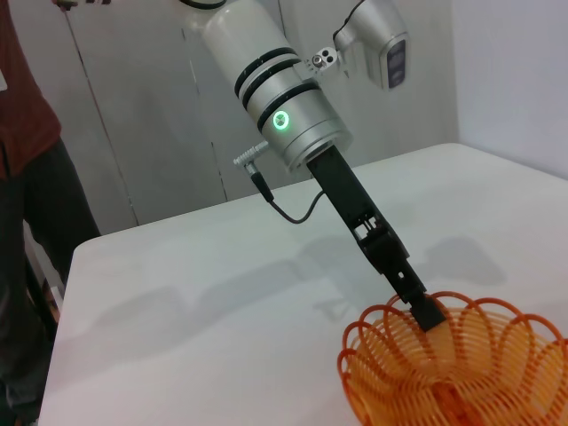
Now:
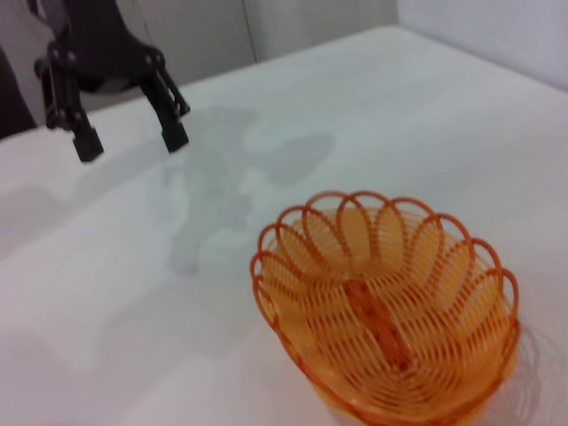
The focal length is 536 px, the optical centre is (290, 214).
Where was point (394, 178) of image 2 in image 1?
[470, 284]
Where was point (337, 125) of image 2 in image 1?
[407, 233]
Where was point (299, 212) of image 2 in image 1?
[381, 311]
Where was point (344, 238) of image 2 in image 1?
[427, 339]
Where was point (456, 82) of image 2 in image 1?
[524, 193]
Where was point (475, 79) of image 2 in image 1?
[543, 191]
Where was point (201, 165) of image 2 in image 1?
[274, 269]
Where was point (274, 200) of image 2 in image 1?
[348, 303]
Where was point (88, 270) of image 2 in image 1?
[168, 367]
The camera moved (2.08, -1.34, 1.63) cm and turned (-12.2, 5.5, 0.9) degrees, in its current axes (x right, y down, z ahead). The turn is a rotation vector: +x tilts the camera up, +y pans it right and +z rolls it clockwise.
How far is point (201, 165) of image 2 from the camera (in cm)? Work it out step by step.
Match in image 1: (274, 269)
Lens distortion: small
Corrected for the turn = (274, 269) rotated by (12.2, -5.5, -0.9) degrees = (222, 155)
Parallax in x = 222 - 201 = 21 px
Pixels from centre = 222 - 290 = -68 px
Depth = (focal length * move right - pixels from centre * move ahead) / parallax = (536 * 2.08 - (-68) * 1.63) / 21 = (1114.88 - (-110.84)) / 21 = 1225.72 / 21 = 58.4 cm
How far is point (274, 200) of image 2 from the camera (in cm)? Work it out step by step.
Match in image 1: (348, 303)
Lens distortion: small
Corrected for the turn = (348, 303) rotated by (12.2, -5.5, -0.9) degrees = (296, 187)
Parallax in x = 296 - 274 = 22 px
Pixels from centre = 296 - 290 = 6 px
Depth = (focal length * move right - pixels from centre * move ahead) / parallax = (536 * 2.08 - 6 * 1.63) / 22 = (1114.88 - 9.78) / 22 = 1105.1 / 22 = 50.2 cm
